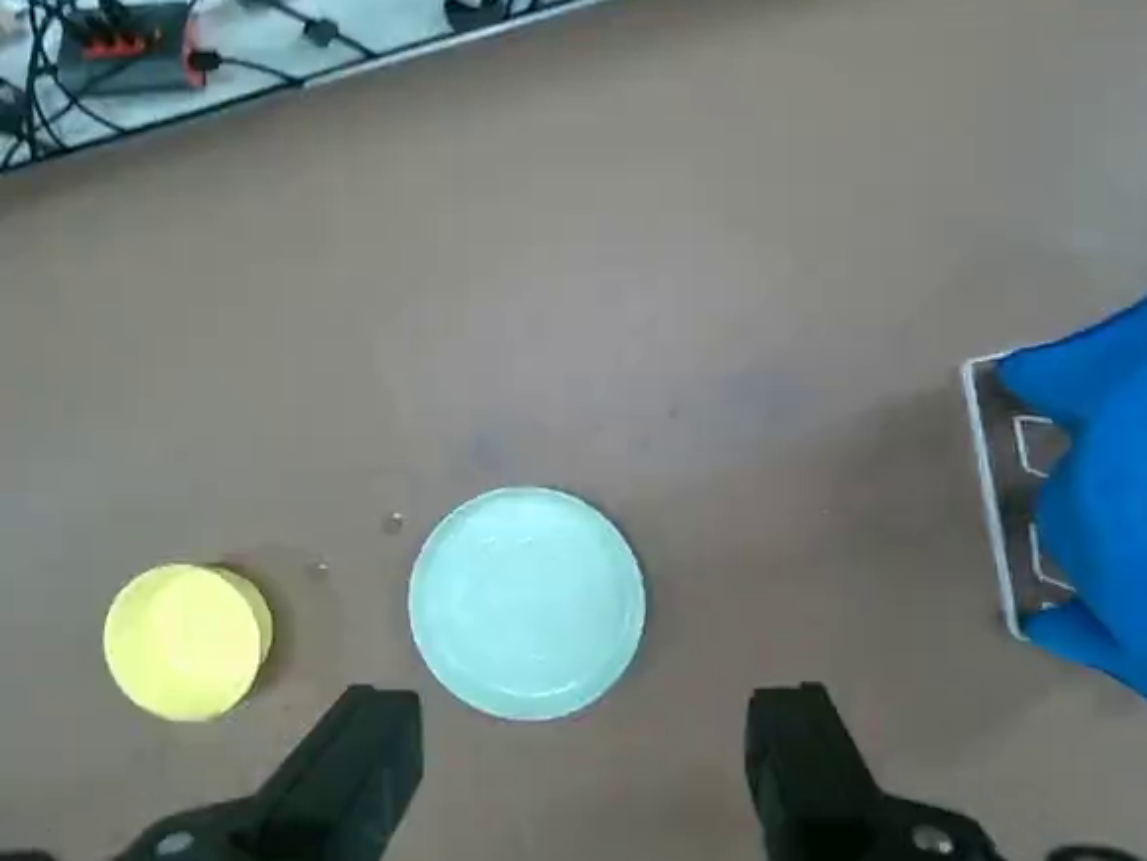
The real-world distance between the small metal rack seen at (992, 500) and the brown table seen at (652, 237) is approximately 13.3 in.
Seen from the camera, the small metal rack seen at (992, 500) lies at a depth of 23.8 in.
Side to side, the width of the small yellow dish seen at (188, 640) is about 4.8 in.
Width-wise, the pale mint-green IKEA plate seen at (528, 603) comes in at 7.4 in.
